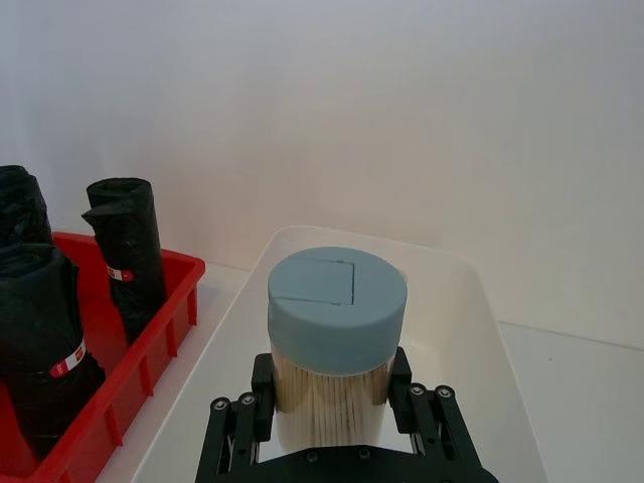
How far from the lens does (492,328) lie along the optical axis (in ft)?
0.945

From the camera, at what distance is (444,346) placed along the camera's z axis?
14.99 inches

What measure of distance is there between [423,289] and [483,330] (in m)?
0.093

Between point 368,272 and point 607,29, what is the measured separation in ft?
1.114

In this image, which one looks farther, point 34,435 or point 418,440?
point 34,435

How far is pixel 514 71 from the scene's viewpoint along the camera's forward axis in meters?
0.347

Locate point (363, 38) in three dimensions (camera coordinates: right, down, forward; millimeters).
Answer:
(39, -185, 358)

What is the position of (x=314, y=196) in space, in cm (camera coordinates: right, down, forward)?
(-0.7, -5.0, 44.3)

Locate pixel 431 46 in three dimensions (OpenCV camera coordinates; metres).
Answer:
(0.098, -0.174, 0.350)

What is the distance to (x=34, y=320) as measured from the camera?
8.58 inches

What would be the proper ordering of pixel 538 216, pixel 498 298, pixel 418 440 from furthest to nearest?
pixel 498 298
pixel 538 216
pixel 418 440

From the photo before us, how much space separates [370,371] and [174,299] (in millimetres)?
263

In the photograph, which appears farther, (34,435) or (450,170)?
(450,170)

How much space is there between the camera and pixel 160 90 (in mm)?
416

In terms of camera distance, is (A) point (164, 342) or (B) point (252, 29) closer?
(A) point (164, 342)

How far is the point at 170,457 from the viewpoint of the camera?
0.203 meters

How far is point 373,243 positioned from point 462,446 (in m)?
0.279

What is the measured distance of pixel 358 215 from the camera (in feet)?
1.455

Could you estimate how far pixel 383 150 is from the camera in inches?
15.86

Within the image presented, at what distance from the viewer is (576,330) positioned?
0.458m

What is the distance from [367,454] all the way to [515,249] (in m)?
0.380

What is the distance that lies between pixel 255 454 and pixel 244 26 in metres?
0.371

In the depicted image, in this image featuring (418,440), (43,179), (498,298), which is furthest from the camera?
(43,179)
